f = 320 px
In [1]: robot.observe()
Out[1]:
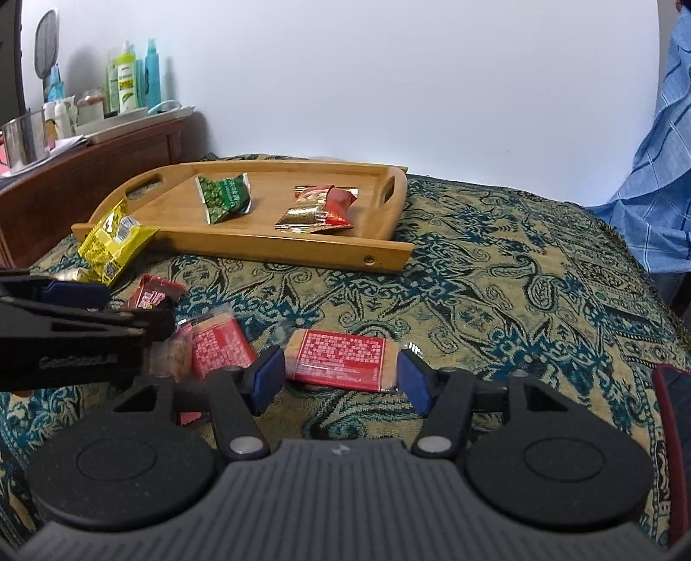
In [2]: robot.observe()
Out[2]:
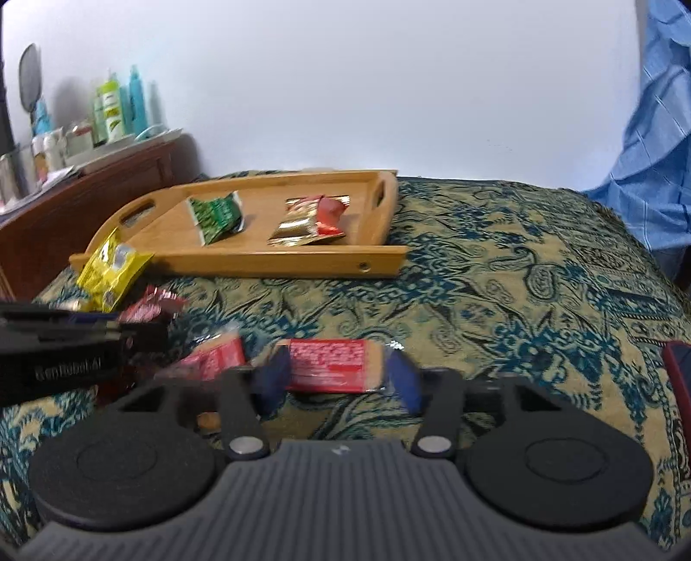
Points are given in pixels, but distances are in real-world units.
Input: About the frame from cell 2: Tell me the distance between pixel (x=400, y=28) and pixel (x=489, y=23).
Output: The distance separating pixel (x=400, y=28) and pixel (x=489, y=23) is roughly 16.7 cm.
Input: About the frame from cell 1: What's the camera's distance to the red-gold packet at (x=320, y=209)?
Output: The depth of the red-gold packet at (x=320, y=209) is 25.3 cm.
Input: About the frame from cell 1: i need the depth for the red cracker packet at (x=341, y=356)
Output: The scene depth at the red cracker packet at (x=341, y=356) is 17.3 cm.
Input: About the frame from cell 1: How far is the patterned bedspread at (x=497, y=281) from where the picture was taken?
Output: From the look of it, the patterned bedspread at (x=497, y=281) is 24.2 cm from the camera.
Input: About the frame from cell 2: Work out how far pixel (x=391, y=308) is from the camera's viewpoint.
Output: Relative to the camera, pixel (x=391, y=308) sits at a depth of 21.6 cm.
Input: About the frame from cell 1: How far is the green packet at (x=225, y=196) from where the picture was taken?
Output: The scene depth at the green packet at (x=225, y=196) is 29.8 cm.
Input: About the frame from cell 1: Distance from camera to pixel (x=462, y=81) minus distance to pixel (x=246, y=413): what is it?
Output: Seen from the camera, pixel (x=462, y=81) lies further off than pixel (x=246, y=413) by about 41.2 cm.
